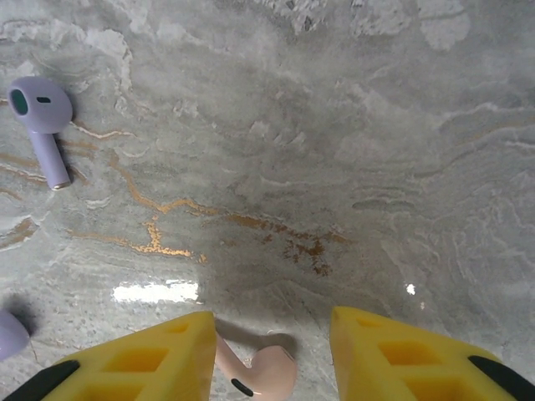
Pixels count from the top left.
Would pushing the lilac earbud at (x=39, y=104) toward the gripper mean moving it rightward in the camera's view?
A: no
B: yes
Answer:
B: yes
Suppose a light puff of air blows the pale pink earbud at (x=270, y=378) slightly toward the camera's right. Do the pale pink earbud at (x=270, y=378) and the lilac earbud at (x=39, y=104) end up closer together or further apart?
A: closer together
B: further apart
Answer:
B: further apart
